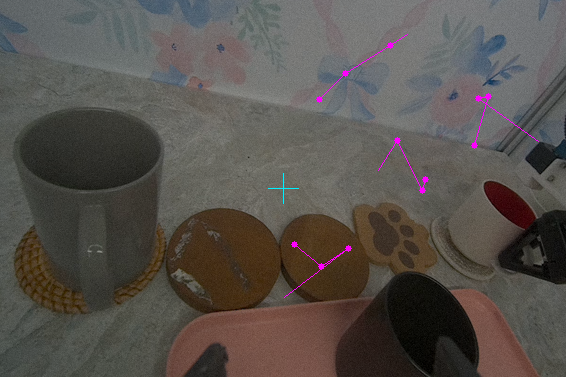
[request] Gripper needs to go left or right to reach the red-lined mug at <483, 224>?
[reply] Right.
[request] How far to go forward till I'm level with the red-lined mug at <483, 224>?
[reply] 27.6 cm.
